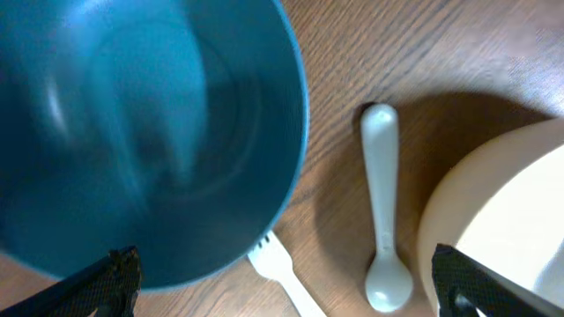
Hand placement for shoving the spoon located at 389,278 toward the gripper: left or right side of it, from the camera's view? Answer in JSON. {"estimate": "right"}
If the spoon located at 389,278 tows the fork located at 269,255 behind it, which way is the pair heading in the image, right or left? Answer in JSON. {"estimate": "right"}
